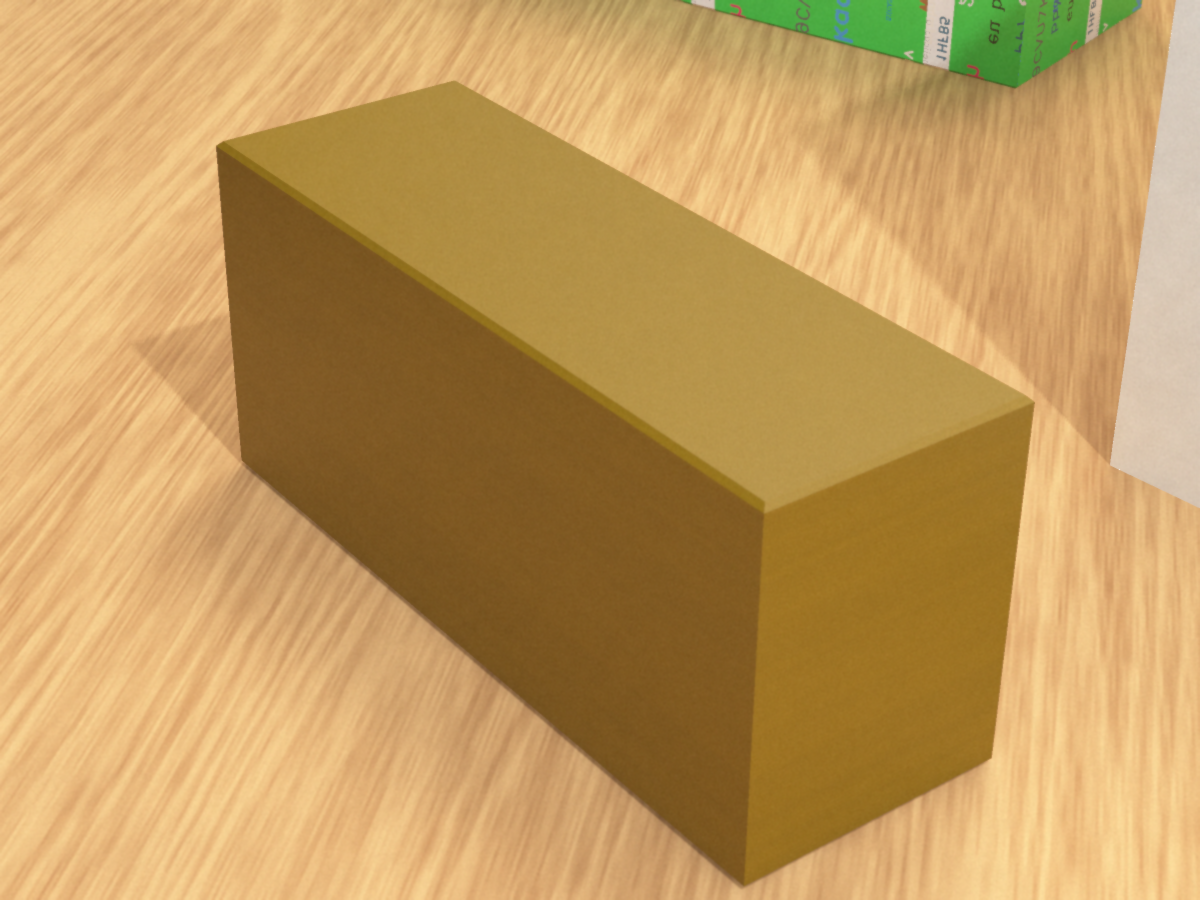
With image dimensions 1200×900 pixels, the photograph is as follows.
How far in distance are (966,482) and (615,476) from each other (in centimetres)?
4.6

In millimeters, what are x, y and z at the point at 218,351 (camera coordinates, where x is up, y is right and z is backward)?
(19, -72, -441)

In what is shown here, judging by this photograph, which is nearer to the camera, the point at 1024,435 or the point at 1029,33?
the point at 1024,435

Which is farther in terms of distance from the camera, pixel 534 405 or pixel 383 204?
pixel 383 204

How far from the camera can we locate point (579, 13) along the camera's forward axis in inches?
23.61

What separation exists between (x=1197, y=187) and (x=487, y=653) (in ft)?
0.448

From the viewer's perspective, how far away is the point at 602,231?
0.347m

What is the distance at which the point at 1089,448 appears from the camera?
41.3 centimetres

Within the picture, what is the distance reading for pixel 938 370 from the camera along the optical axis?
12.24 inches

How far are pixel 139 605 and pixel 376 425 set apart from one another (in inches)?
1.93

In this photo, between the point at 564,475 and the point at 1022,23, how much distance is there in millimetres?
275

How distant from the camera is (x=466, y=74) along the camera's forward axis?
563 mm

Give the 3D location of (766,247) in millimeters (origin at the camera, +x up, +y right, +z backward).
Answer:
(42, 35, -482)

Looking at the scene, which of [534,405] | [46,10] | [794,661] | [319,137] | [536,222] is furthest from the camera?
[46,10]

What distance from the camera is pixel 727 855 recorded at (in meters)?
0.313

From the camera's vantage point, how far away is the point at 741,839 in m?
0.309

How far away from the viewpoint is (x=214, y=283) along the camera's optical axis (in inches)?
18.34
